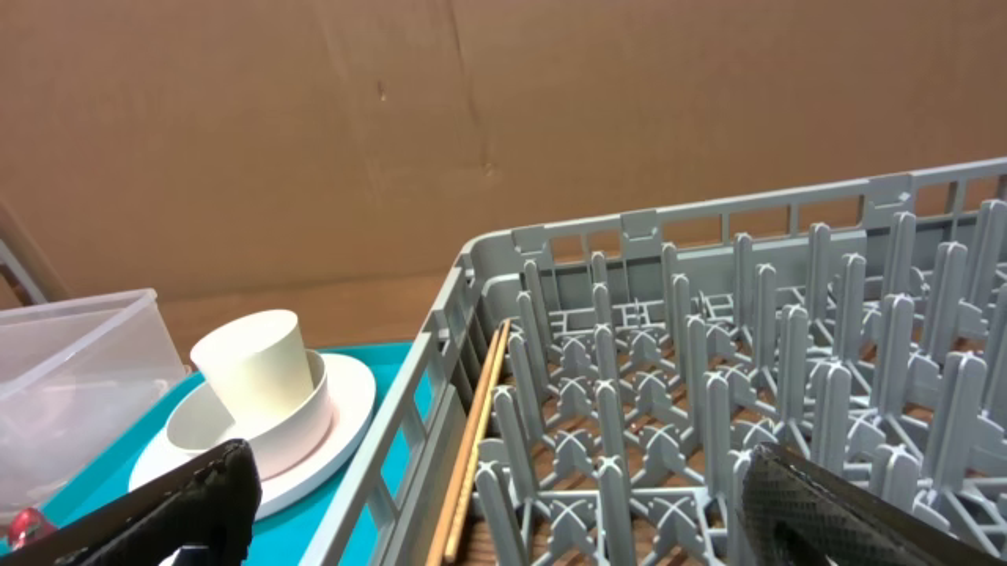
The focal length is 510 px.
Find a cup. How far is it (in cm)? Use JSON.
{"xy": [249, 359], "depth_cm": 35.3}
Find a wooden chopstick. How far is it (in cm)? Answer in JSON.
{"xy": [446, 510], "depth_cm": 28.1}
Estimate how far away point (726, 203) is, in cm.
40.8
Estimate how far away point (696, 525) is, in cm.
24.0
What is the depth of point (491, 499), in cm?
22.7
